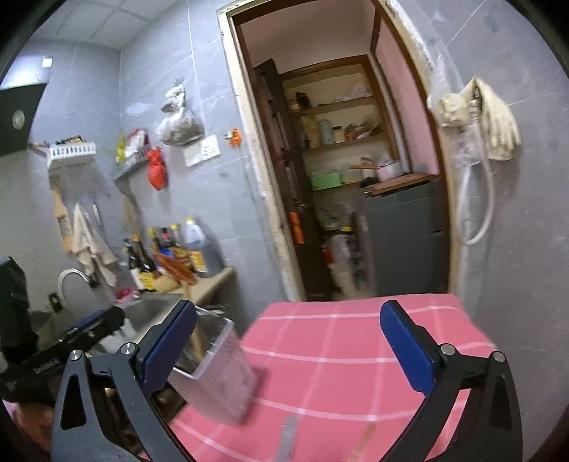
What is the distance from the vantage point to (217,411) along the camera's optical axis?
0.716ft

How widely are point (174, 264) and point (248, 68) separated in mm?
868

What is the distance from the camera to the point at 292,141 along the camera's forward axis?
1.479 metres

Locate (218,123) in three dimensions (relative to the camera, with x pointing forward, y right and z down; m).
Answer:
(0.738, -0.260, -0.451)

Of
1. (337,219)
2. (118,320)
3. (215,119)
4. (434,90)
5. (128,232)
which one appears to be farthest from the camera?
(337,219)

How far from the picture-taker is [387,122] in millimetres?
1544

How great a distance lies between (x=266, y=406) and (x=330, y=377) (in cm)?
11.0

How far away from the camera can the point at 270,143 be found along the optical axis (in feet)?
2.704

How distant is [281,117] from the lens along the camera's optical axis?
141.6 centimetres

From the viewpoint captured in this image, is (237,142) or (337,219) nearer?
(237,142)

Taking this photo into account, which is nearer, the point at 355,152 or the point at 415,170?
the point at 415,170

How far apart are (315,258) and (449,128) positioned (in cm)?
125.8

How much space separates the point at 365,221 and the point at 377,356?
88.6 centimetres

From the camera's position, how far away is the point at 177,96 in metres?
0.675

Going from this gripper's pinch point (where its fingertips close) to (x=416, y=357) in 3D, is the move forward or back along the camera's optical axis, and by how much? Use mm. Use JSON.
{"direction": "back", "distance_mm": 63}

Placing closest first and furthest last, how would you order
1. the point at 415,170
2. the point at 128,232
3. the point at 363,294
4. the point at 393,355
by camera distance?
the point at 393,355, the point at 128,232, the point at 415,170, the point at 363,294

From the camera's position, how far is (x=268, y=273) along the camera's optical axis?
2.902 ft

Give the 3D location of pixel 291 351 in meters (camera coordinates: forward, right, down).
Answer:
(0.372, 0.012, 0.209)

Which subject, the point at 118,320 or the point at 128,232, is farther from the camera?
the point at 128,232

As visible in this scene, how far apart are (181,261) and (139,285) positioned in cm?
24.5

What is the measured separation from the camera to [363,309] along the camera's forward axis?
1.358 feet

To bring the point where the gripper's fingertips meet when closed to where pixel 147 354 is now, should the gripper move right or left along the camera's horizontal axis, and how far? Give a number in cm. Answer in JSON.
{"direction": "left", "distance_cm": 5.2}

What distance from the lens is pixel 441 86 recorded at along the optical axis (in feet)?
1.469

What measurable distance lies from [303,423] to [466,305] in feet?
2.936

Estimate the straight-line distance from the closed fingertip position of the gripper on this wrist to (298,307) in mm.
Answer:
395

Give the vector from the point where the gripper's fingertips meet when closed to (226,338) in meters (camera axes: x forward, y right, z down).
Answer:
(0.136, -0.080, 0.096)

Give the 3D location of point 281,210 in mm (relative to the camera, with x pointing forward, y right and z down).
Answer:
(836, -15, -112)
